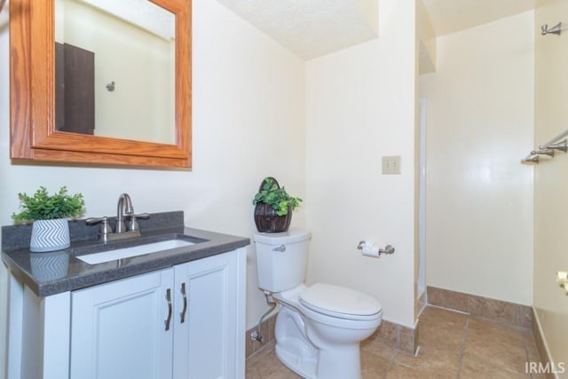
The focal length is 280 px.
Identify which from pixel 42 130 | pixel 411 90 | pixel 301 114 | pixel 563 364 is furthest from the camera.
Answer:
pixel 301 114

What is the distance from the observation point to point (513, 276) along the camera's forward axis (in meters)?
2.14

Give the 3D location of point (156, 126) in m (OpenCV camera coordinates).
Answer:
(-0.60, -0.30, 1.32)

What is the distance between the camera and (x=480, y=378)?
5.02 ft

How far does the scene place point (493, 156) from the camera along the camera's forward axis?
2.22 meters

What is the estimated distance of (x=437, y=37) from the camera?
7.95ft

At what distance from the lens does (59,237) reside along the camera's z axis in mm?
934

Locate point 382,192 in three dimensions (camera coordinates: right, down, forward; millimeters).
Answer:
(673, 18, 1906)

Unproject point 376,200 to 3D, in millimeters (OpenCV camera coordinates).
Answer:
(645, 74, 1931)

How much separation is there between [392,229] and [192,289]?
1.38 meters

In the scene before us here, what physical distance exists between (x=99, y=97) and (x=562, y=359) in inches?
91.9

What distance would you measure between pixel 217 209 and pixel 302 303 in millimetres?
705

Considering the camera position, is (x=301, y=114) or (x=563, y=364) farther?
(x=301, y=114)

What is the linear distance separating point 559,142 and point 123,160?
2060 mm

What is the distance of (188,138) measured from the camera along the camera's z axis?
4.57 ft

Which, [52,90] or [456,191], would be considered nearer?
[52,90]

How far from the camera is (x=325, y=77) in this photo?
2.19 meters

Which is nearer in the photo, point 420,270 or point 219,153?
point 219,153

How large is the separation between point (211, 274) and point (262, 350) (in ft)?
3.51

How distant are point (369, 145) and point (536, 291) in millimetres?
1549

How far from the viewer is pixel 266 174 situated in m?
1.92

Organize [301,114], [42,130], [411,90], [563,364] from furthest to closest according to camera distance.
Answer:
[301,114] → [411,90] → [563,364] → [42,130]

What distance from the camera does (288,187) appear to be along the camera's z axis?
2113 mm
